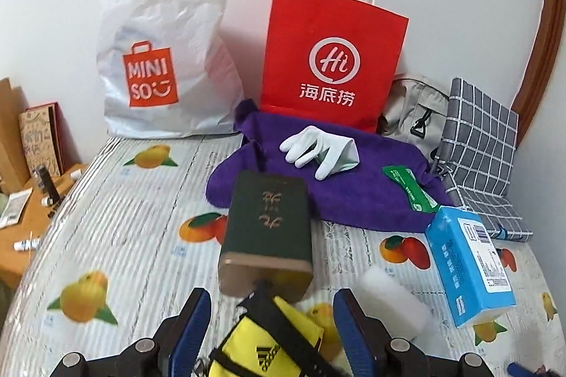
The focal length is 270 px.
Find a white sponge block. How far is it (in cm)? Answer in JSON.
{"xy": [397, 306], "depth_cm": 21.2}
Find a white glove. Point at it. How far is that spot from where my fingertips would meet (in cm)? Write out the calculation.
Where the fingertips would meet: at (271, 295), depth ≈ 13.1 cm
White glove: at (319, 149), depth ≈ 37.4 cm
Forward = object depth - fingertip depth = 37.4 - 13.1 = 24.3 cm
Right of the fingertips ≈ 7.0 cm
Down from the fingertips ≈ -14.9 cm
Distance = √(forward² + right² + down²) = √(24.3² + 7.0² + (-14.9)²) = 29.4 cm
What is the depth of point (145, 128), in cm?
38.8
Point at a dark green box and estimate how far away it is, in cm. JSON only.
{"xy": [268, 229], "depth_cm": 23.2}
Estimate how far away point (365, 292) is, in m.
0.225
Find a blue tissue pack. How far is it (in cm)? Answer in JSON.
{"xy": [469, 263], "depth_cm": 24.6}
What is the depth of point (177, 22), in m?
0.247
